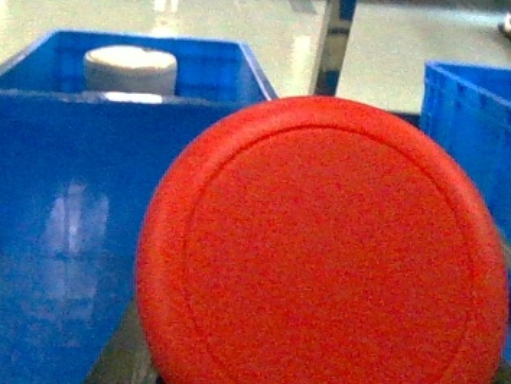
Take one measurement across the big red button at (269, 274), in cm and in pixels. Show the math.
True span ≈ 4.1 cm
Edges: (136, 274), (505, 274)
Apparent span = 505 - 136 = 369 px
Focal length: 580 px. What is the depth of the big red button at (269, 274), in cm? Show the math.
Depth = focal length · true span / apparent span = 580 · 4.1 / 369 = 6.4 cm
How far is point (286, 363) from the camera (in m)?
0.061
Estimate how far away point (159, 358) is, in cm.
6.3
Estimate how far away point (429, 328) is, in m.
0.062
